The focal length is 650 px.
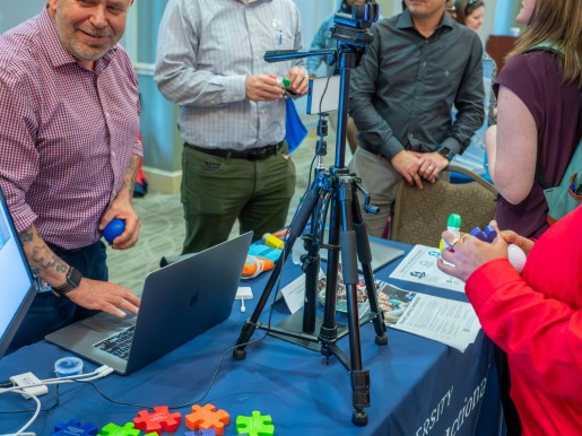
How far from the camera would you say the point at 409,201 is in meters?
2.38

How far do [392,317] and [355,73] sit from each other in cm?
137

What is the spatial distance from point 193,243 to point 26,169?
1.13m

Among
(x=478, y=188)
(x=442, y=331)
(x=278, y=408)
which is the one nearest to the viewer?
(x=278, y=408)

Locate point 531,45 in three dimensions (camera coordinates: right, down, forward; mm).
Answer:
(577, -414, 1570)

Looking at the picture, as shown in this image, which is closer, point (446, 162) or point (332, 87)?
point (332, 87)

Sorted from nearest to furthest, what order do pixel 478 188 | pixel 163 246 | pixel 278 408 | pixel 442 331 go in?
pixel 278 408 → pixel 442 331 → pixel 478 188 → pixel 163 246

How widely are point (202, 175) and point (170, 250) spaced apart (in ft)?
4.70

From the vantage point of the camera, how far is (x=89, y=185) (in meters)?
1.53

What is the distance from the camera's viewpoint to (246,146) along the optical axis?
7.74 feet

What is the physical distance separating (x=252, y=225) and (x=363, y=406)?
5.12 ft

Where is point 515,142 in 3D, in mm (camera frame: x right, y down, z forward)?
(528, -178, 1545)

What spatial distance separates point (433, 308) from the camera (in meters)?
1.54

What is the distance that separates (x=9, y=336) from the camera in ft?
3.20

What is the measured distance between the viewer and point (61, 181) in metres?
1.48

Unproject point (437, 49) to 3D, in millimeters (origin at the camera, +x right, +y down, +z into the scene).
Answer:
(566, -653, 2513)

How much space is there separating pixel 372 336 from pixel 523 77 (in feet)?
2.28

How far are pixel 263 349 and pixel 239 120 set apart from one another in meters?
1.20

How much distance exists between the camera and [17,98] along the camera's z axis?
132cm

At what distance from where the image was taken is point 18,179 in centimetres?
134

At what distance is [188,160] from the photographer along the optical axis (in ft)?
7.95

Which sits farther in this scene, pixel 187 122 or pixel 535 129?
pixel 187 122

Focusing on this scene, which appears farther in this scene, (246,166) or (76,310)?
(246,166)
